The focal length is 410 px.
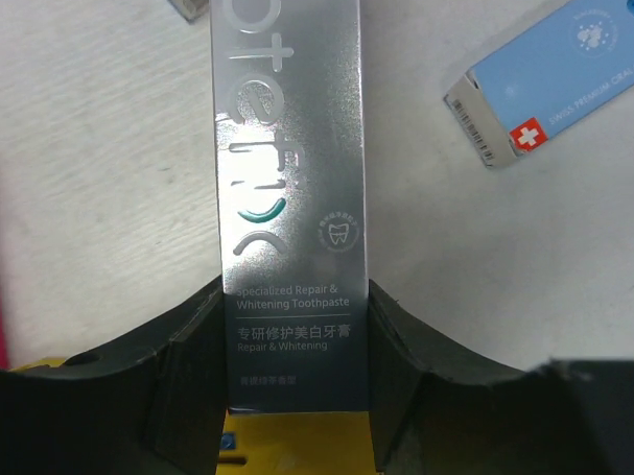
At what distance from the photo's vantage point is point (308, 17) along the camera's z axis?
0.382 feet

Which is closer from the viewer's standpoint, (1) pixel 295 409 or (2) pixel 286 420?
(1) pixel 295 409

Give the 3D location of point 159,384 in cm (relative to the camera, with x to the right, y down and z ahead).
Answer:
(-2.8, 2.6, 7.1)

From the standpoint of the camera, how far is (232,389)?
121 mm

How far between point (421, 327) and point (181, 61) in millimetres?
152

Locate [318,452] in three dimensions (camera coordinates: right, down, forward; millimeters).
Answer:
(0, 77, 146)

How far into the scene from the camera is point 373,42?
0.570 ft

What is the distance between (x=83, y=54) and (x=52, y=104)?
1.02 inches

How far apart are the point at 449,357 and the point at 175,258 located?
5.35 inches

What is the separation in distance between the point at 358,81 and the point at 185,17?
10.0cm

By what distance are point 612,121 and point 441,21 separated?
0.272 feet

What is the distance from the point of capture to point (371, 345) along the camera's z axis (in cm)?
11.4

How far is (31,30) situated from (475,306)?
22.9cm

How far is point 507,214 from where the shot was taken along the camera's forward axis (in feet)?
0.571

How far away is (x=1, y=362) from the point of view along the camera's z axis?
0.593 ft

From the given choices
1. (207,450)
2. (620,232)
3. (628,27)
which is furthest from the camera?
(620,232)

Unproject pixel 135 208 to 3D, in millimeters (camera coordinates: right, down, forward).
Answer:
(-81, -13, 181)

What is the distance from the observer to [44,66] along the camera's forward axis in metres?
0.180

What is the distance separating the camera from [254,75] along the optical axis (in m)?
0.117

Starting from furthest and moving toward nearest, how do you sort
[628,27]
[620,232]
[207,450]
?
[620,232]
[628,27]
[207,450]

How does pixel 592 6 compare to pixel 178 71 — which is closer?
pixel 592 6

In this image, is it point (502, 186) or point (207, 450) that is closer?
point (207, 450)

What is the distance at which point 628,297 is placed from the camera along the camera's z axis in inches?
6.83
